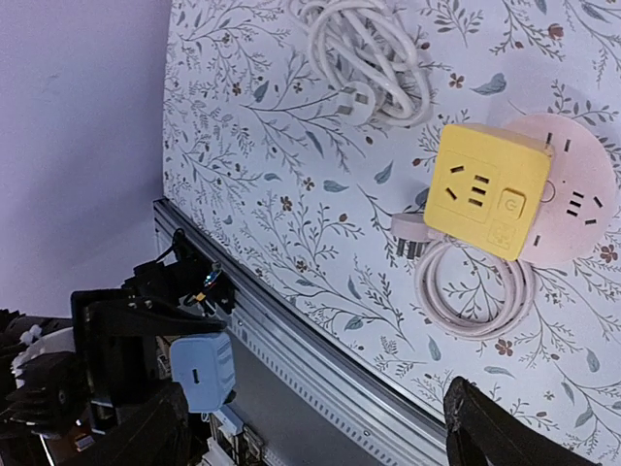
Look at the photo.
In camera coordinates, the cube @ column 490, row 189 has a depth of 14.8 centimetres.
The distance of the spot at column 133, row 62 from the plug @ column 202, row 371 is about 58.6 centimetres.
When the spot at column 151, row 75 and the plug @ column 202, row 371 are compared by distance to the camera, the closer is the plug @ column 202, row 371.
